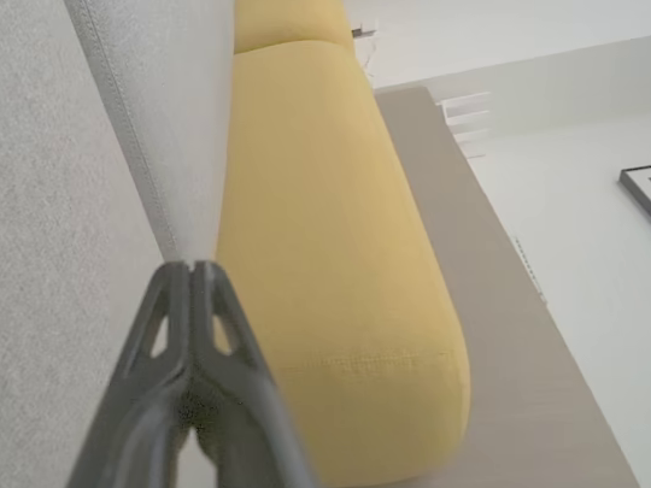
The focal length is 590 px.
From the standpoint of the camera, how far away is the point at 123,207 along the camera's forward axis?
374mm

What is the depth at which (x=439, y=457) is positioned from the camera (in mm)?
904

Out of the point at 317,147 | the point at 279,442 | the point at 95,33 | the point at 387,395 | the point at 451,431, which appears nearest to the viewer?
the point at 279,442

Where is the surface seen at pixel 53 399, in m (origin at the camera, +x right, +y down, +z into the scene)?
(-0.114, 0.067, 0.234)

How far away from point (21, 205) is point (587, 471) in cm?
95.5

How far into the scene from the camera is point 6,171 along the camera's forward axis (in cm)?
22.3

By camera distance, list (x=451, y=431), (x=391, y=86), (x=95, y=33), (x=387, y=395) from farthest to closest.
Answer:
1. (x=391, y=86)
2. (x=451, y=431)
3. (x=387, y=395)
4. (x=95, y=33)

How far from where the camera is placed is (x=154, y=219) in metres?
0.64

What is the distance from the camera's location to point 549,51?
201.5 cm

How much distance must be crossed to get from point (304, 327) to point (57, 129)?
21.98 inches

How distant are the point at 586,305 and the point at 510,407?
0.61 metres

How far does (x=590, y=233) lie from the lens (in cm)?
176.0

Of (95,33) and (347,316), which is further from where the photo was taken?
(347,316)

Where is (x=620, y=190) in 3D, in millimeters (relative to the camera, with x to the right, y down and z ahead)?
(820, -154, 1891)

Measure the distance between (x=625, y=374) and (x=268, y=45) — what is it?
1.18 metres

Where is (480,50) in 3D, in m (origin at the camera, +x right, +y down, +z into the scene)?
(0.500, -0.647, 2.098)

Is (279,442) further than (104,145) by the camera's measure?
No

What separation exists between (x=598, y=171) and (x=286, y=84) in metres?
1.06

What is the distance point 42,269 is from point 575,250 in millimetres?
1668

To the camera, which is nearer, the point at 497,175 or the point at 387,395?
the point at 387,395

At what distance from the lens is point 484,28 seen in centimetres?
223.3

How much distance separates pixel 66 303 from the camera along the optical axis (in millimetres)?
260

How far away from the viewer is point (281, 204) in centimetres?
101.8
